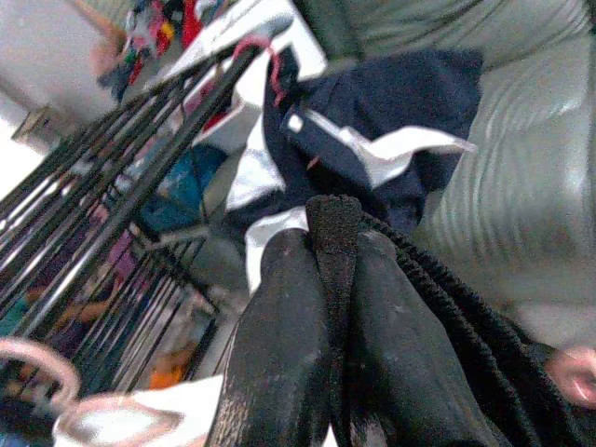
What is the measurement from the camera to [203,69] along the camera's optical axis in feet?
1.678

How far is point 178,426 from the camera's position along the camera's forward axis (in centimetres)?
28.4

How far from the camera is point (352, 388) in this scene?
0.063m

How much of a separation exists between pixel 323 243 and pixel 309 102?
0.392 meters

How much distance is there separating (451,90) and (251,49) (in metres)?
0.267

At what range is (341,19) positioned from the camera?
0.964 m

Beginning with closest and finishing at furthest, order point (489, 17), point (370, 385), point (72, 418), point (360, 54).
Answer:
1. point (370, 385)
2. point (72, 418)
3. point (489, 17)
4. point (360, 54)

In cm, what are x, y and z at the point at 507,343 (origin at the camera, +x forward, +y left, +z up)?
(9.1, -5.0, -3.0)

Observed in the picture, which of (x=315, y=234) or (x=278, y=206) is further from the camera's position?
(x=278, y=206)

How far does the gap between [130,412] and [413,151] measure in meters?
0.401

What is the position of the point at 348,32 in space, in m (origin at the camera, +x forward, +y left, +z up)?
(0.976, -0.119, 0.492)

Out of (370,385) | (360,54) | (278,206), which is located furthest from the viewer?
(360,54)

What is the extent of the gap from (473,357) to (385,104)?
443 mm

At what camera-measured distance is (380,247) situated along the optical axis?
7.7cm

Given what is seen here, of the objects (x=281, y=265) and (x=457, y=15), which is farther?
(x=457, y=15)

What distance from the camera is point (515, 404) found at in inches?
3.20

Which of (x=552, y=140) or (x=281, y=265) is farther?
(x=552, y=140)

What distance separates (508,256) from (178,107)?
518mm

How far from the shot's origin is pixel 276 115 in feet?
1.503

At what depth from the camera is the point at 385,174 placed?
461 millimetres

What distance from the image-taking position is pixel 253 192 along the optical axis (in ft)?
1.621

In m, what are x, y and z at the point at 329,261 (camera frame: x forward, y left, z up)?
(0.071, -0.005, -0.007)

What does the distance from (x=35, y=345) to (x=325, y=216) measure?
248 mm
